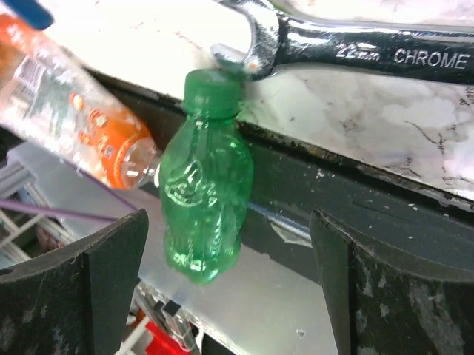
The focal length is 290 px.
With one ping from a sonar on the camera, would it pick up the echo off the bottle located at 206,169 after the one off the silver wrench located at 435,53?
yes
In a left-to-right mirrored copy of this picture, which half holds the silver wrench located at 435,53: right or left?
left
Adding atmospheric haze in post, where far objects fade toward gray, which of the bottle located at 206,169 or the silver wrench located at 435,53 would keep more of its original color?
the silver wrench
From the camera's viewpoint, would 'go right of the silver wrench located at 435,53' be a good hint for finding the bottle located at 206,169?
no
